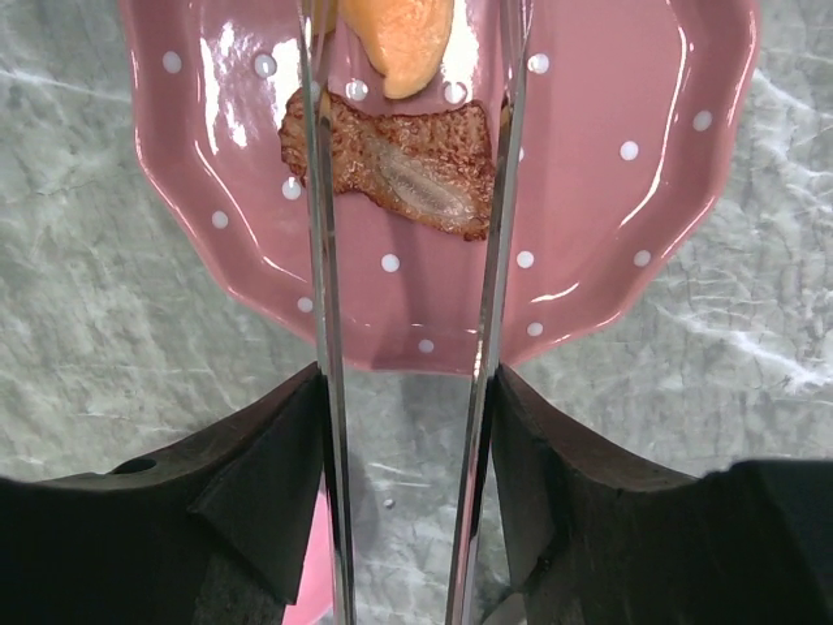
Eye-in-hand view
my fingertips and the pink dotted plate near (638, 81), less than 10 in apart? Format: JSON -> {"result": true}
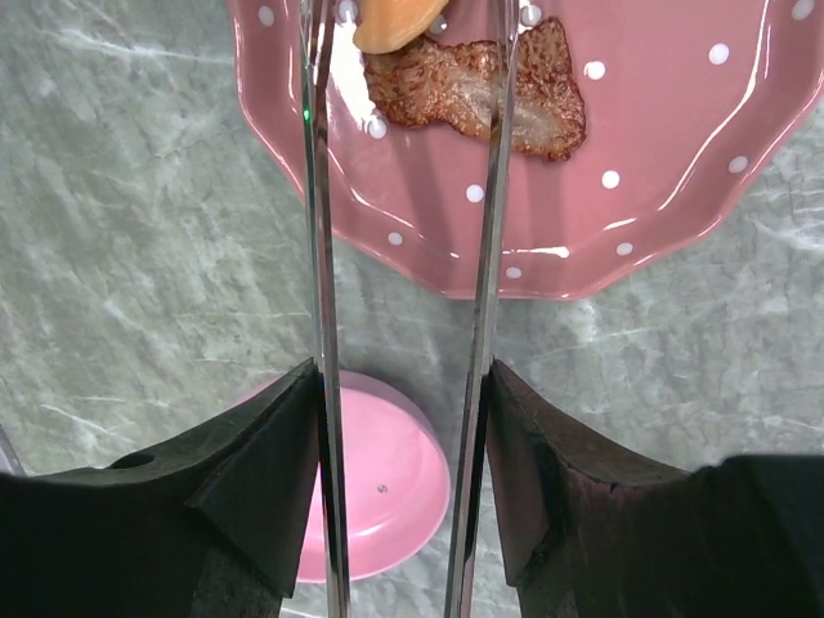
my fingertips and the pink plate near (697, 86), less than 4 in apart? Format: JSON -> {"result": false}
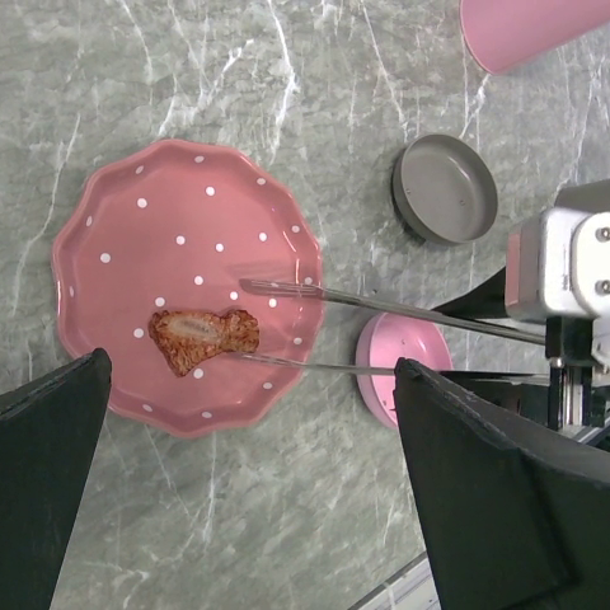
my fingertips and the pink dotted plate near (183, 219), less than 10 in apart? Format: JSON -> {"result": true}
